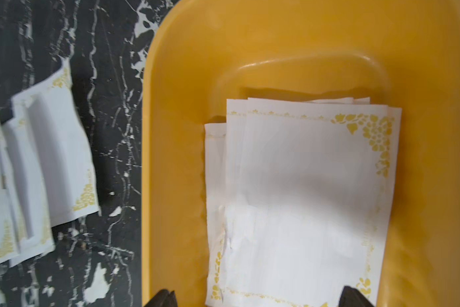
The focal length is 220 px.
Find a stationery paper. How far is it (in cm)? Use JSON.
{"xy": [60, 135], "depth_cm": 22.0}
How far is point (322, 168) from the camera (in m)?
0.144
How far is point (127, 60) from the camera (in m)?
0.213
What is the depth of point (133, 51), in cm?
21.2
